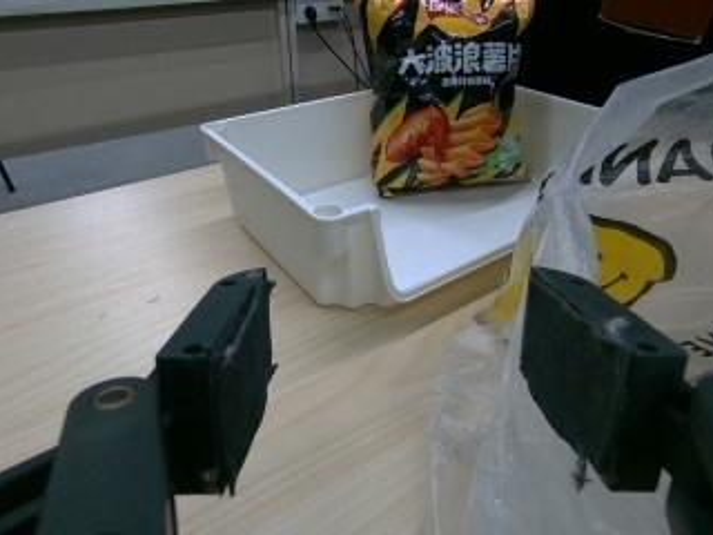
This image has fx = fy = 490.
From the camera, how far is the spot at pixel 137,322?
A: 30.8 centimetres
B: 44.4 centimetres

A

Less than 50 centimetres from the camera: is that where the spot at pixel 145,261 is?
A: Yes
B: No

A

I want to know how far the spot at pixel 433,406 is from the spot at pixel 232,99.
A: 645.6 centimetres
B: 312.2 centimetres
C: 151.0 centimetres

C

If you stretched a string from the spot at pixel 145,261 straight to the spot at pixel 219,188, how long would it be?
A: 21.5 centimetres
B: 12.6 centimetres

B

the spot at pixel 495,101 or the spot at pixel 219,188 nearer to camera
A: the spot at pixel 219,188
B: the spot at pixel 495,101

B

